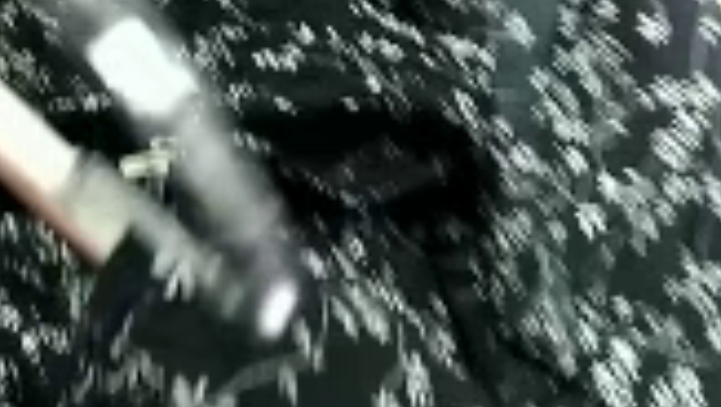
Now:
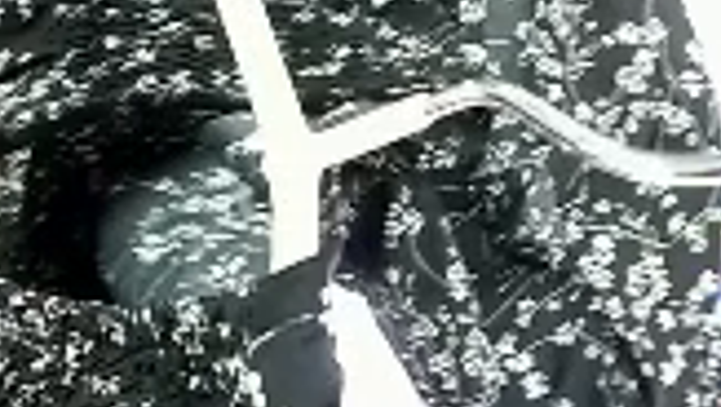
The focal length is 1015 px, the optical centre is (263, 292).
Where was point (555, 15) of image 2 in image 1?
[579, 64]
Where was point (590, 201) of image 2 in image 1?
[603, 294]
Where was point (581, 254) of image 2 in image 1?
[587, 358]
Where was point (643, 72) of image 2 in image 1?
[684, 141]
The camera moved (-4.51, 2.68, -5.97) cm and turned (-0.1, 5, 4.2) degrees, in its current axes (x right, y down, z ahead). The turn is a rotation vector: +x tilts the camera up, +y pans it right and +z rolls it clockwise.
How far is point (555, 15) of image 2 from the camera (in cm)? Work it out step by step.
Same point in image 1: (579, 64)
Lens distortion: small
Corrected for the turn = (579, 64) rotated by (0.1, -5, -4.2) degrees = (467, 48)
Parallax in x = 467 − 555 = -88 px
Pixels from centre = 467 − 263 = 204 px
Depth = (focal length × move right − pixels from centre × move ahead) / parallax = (1015 × (-4.51) − 204 × (-5.97)) / (-88) = (-4577.65 − (-1217.88)) / (-88) = -3359.77 / (-88) = 38.2 cm
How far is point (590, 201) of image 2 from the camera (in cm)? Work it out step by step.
Same point in image 1: (603, 294)
Lens distortion: small
Corrected for the turn = (603, 294) rotated by (0.1, -5, -4.2) degrees = (506, 271)
Parallax in x = 506 − 590 = -84 px
Pixels from centre = 506 − 263 = 243 px
Depth = (focal length × move right − pixels from centre × move ahead) / parallax = (1015 × (-4.51) − 243 × (-5.97)) / (-84) = (-4577.65 − (-1450.71)) / (-84) = -3126.94 / (-84) = 37.2 cm
